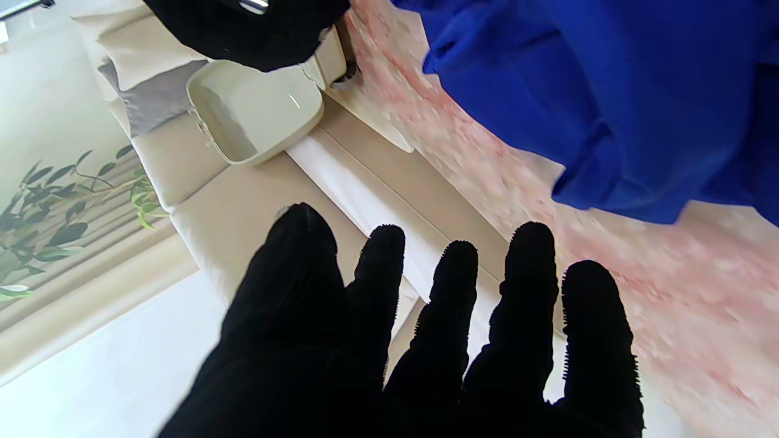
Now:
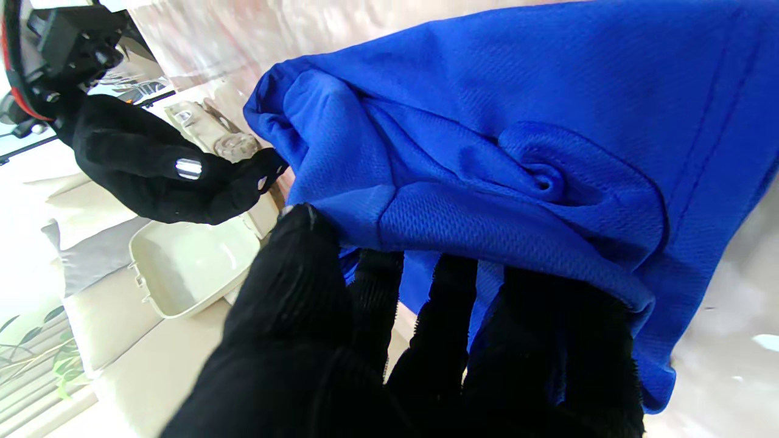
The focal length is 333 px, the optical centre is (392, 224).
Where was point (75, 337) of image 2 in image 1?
[147, 174]
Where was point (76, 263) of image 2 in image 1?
[138, 105]
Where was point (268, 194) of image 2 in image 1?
[334, 36]
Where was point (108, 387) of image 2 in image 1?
[184, 222]
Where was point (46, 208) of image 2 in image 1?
[98, 47]
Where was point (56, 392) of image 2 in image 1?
[138, 221]
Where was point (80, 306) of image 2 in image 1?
[147, 147]
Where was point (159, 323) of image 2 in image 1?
[225, 168]
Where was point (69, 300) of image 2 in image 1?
[136, 140]
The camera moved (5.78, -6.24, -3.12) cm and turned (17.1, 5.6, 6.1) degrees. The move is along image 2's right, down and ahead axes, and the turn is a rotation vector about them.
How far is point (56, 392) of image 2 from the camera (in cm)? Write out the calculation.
Match in image 1: (138, 221)
Lens distortion: too large to triangulate
Estimated depth: about 50.6 cm
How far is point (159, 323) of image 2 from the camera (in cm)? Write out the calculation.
Match in image 1: (225, 168)
Lens distortion: small
Without the rotation = (225, 168) rotated by (-17.1, -5.6, -6.1) degrees = (181, 289)
Parallax in y = 289 - 323 = -34 px
Pixels from centre = 289 - 224 = 65 px
Depth = (focal length * move down - pixels from centre * move ahead) / parallax = (333 * (-6.24) - 65 * (-3.12)) / (-34) = (-2077.92 - (-202.8)) / (-34) = -1875.12 / (-34) = 55.2 cm
